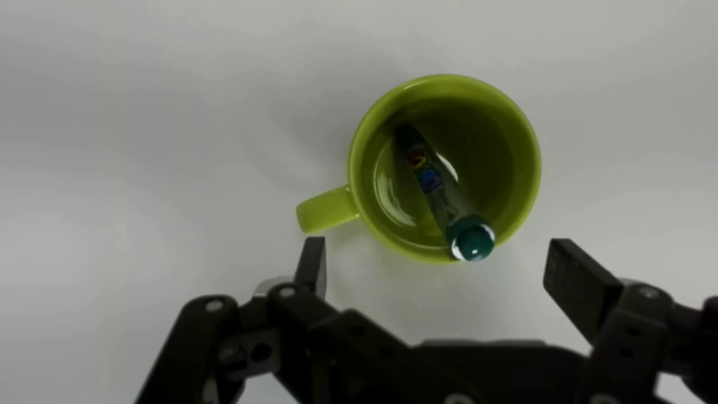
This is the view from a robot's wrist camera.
Give me the range from the camera to the spot at pixel (473,62). No need to be exact. Spell it out.
two hundred seventy-seven millimetres
the depth at the spot at pixel (131,340)? No need to be exact. Spell it out.
three hundred three millimetres
Where along the depth axis is the spot at pixel (561,337), counting from the camera? No need to be exact. Spell it out.
two hundred seventy-five millimetres
Guess how far the spot at pixel (433,269) is from the lens. No need to be exact. Spell it out.
two hundred eighty-two millimetres
Find out if the spot at pixel (7,36) is farther than 180 millimetres from the camera
Return a boolean.
true
